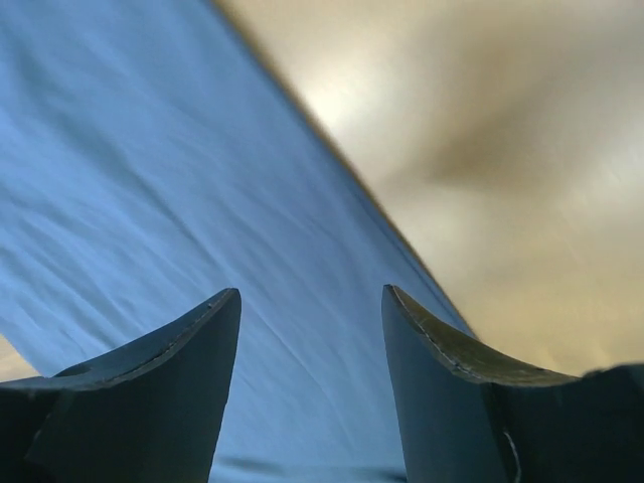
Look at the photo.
**Depth check: is pixel [248, 446] in front of pixel [181, 438] from the camera's point of view? True or false?**
false

**What's nearer the camera in this picture, pixel [133, 139] or pixel [479, 193]?**
pixel [479, 193]

**Taking depth into account, what's the distance between pixel [181, 438] and pixel [536, 263] (millimeters)? Just the number.**
167

**Depth to pixel [317, 416], please. Give it in millimeters. Just the number.**
311

**Guess how far pixel [602, 99] is from the lens. Give it in millimeters. Just the number.**
147

**Distance between pixel [479, 193] and pixel [133, 139] please
Give it in millimeters. Just the number.**
213

